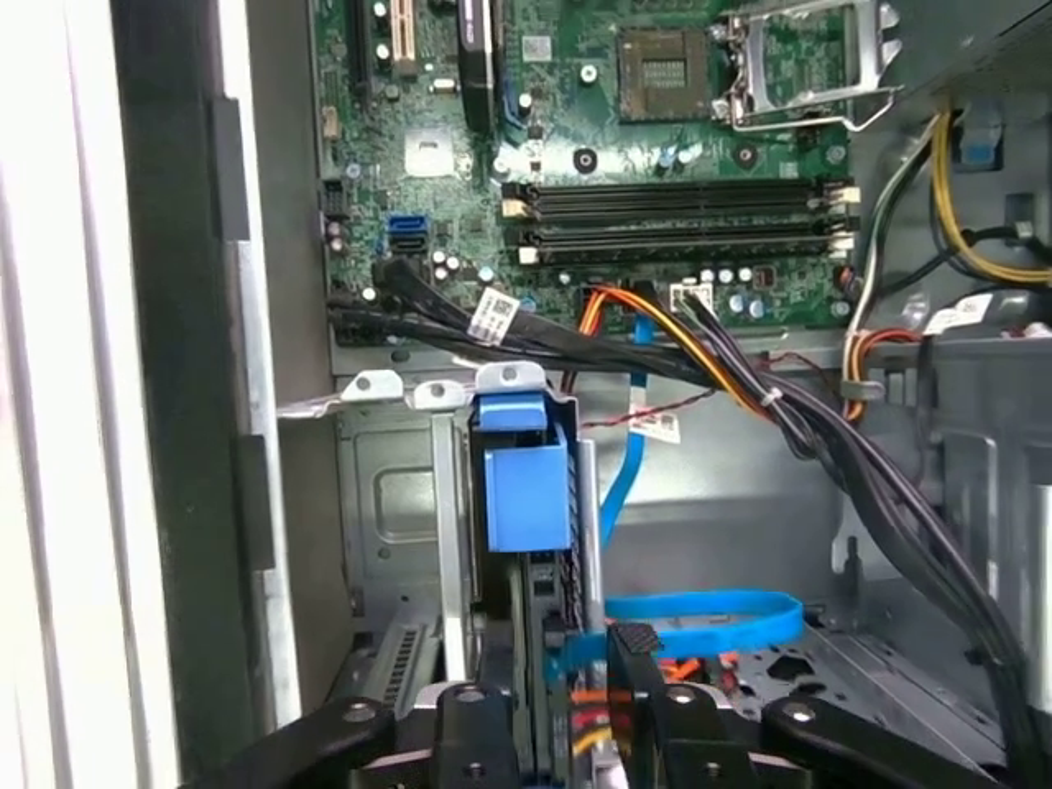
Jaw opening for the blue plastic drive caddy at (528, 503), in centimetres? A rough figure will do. 2
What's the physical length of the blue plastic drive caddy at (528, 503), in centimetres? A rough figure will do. 4
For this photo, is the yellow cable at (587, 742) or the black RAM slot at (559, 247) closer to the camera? yellow cable
